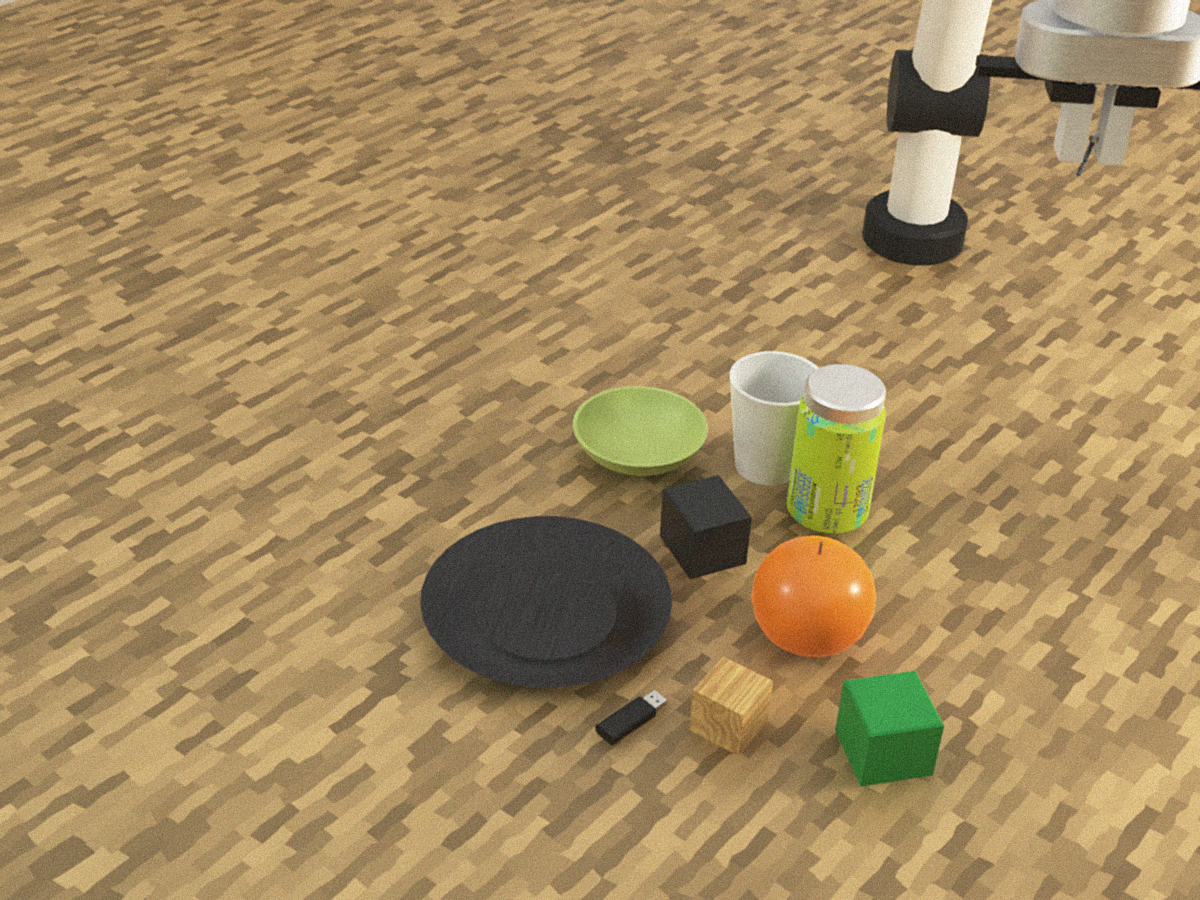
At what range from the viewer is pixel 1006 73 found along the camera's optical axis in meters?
0.837

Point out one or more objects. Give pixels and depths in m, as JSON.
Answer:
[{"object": "block", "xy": [705, 526], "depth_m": 1.097}]

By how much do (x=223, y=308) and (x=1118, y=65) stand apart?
2.751 feet

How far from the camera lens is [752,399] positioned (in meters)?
1.157

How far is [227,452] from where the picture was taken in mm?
1225

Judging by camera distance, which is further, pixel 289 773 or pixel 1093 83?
pixel 289 773

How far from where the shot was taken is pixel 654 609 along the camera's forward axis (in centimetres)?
107.6

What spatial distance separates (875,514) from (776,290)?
1.062ft

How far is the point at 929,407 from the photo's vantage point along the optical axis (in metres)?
1.300

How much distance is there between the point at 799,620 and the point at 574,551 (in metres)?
0.189

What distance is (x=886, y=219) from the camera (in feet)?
4.859

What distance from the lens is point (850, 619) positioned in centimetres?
102.2

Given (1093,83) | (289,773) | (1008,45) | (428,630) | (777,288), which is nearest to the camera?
(1093,83)

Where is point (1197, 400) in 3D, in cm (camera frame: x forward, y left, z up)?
(131.9, -50.2, 4.2)

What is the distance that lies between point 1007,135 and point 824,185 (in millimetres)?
249

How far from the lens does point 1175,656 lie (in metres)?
1.074

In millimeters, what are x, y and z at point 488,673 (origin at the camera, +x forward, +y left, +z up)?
(1020, 73, -145)
